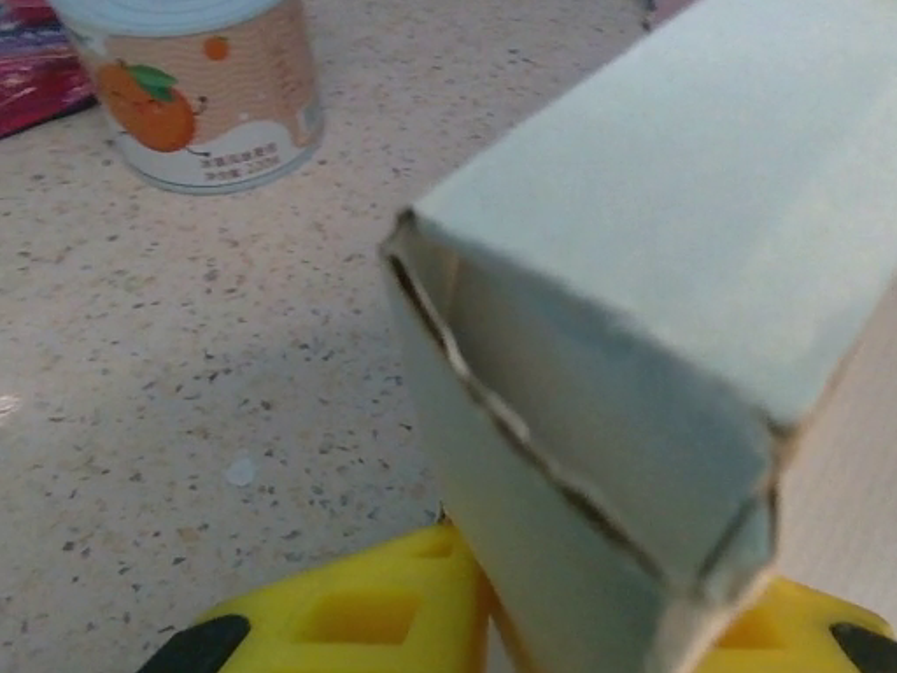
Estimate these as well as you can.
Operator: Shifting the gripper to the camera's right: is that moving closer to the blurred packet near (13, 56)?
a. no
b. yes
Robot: a
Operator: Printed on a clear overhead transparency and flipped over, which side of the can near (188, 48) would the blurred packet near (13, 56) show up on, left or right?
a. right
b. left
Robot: a
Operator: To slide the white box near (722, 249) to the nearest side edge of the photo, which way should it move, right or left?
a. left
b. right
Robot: b
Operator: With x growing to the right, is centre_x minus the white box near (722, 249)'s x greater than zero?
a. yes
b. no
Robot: b
